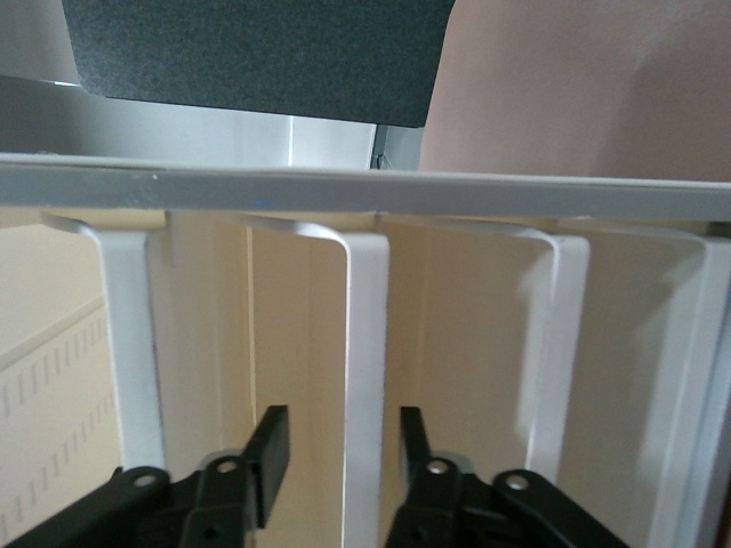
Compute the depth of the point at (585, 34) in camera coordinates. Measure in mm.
Roughly 282 millimetres
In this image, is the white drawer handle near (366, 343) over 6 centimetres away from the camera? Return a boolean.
True
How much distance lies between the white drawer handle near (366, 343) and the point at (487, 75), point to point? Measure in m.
Roughly 0.372 metres
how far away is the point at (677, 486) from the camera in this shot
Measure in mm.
Roughly 187 millimetres
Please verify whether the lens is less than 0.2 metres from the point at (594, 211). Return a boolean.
True
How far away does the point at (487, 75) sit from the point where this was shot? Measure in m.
Roughly 0.418 metres
